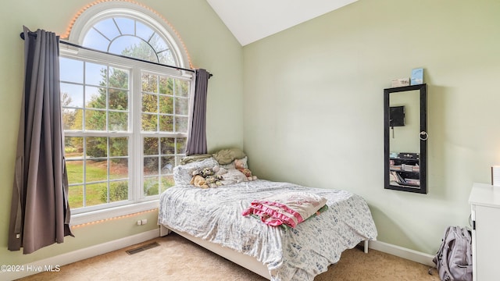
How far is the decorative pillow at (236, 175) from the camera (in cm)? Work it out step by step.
Endpoints: (221, 182), (247, 177)
Physical span ≈ 34.4 cm
Span in the image = sqrt((247 - 221)^2 + (182 - 177)^2) = 26 px
Focal length ≈ 240 px
Distance = focal length * physical span / span in the image = 240 * 34.4 / 26 = 317.5 cm
